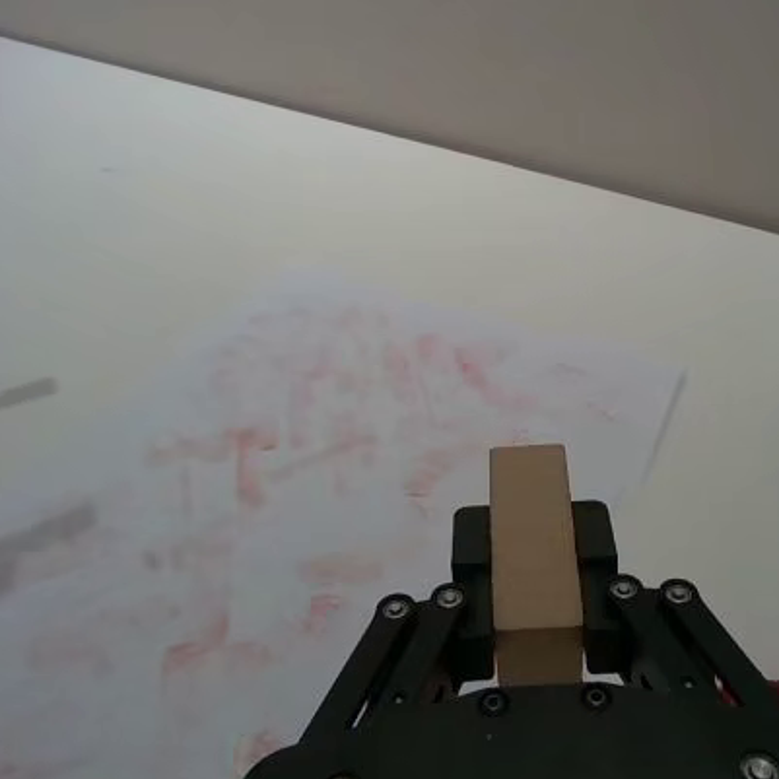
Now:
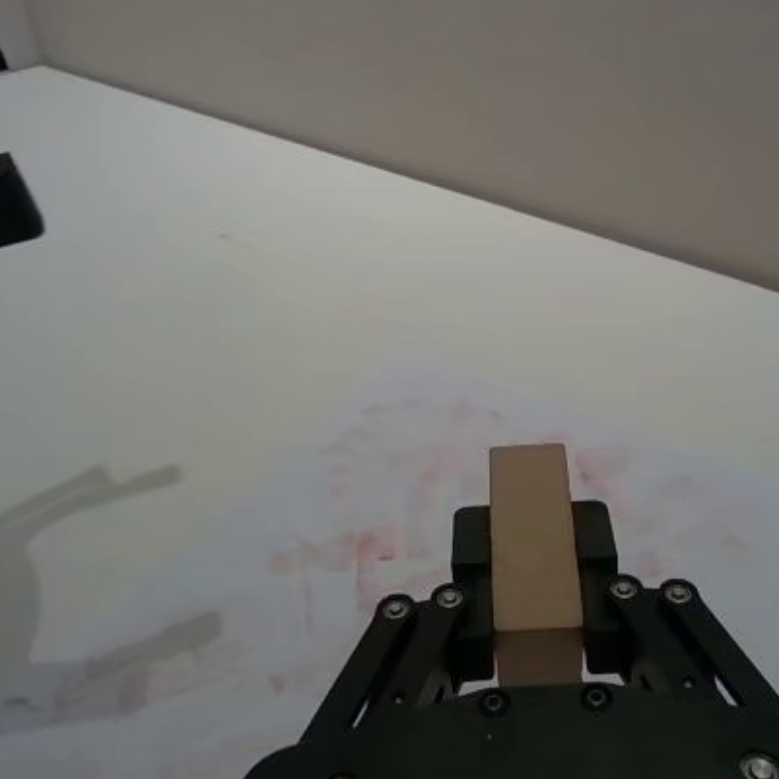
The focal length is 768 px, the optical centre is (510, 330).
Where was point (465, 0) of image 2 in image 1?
out of view
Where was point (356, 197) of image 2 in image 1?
[247, 132]
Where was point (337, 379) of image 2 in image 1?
[222, 295]
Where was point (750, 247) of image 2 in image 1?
[633, 161]
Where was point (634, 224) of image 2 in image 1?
[523, 146]
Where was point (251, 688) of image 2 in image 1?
[126, 567]
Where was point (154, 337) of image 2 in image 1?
[32, 264]
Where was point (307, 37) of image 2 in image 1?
out of view
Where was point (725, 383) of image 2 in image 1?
[605, 283]
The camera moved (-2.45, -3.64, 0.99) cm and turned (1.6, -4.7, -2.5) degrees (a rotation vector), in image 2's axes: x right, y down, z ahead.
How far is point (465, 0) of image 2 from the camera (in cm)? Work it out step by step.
Match in image 1: out of view, so can't triangulate
Depth by eye: about 46.9 cm
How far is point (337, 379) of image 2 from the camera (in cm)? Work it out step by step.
Match in image 1: (222, 295)
Lens distortion: small
With the camera's turn undone = (222, 295) rotated by (-1.6, 4.7, 2.5) degrees = (293, 306)
Shift in y = 306 - 379 = -73 px
Pixels from centre = 306 - 330 = -24 px
Depth = (focal length * move down - pixels from centre * move ahead) / shift = (768 * (-3.64) - (-24) * 0.99) / (-73) = (-2795.52 - (-23.76)) / (-73) = -2771.76 / (-73) = 38.0 cm
